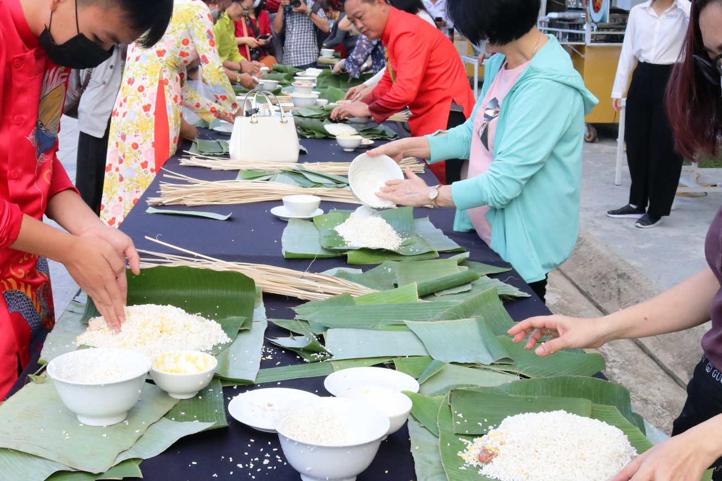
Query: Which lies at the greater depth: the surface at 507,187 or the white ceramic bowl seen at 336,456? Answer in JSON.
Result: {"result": "surface at 507,187"}
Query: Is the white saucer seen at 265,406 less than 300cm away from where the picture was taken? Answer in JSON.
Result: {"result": true}
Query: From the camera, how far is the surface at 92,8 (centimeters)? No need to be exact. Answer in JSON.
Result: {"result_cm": 226}
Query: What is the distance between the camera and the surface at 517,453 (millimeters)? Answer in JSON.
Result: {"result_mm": 1907}
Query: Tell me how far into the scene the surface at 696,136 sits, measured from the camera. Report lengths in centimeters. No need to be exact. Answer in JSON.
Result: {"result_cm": 214}
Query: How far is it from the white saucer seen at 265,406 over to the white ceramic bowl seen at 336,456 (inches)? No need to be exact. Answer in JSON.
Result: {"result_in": 10}
